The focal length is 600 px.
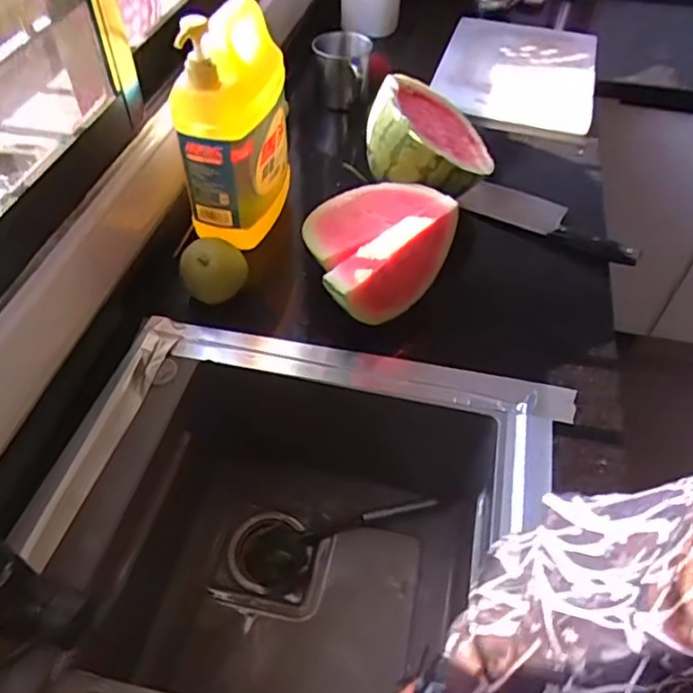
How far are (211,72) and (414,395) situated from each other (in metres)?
0.42

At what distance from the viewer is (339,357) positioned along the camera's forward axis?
73.1cm

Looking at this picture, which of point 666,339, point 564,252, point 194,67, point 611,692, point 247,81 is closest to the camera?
point 611,692

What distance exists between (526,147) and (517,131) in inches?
1.24

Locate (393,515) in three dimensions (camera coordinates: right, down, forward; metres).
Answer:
(0.063, 0.228, 0.816)

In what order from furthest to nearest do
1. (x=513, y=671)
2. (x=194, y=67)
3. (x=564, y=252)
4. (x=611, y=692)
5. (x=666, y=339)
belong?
(x=666, y=339) > (x=564, y=252) > (x=194, y=67) > (x=513, y=671) > (x=611, y=692)

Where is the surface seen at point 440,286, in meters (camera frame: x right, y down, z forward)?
(0.159, -0.101, 1.029)

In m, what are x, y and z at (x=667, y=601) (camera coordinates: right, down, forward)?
(0.137, 0.109, 0.257)

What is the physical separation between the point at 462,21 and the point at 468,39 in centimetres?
6.7

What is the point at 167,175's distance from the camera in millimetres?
751

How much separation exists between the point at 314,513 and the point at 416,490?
0.15 meters

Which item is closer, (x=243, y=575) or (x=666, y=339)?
(x=243, y=575)

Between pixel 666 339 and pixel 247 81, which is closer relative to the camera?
pixel 247 81

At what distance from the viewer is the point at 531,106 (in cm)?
122.9

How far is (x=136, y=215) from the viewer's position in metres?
0.76

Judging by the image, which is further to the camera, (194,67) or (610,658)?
(194,67)

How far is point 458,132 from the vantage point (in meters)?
0.88

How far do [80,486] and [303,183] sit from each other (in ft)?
2.64

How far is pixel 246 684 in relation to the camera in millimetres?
688

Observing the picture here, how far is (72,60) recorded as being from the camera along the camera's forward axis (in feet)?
2.18

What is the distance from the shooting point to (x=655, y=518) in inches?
11.48

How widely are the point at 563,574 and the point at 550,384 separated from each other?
1.386 feet

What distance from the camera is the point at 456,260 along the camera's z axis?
3.210 ft
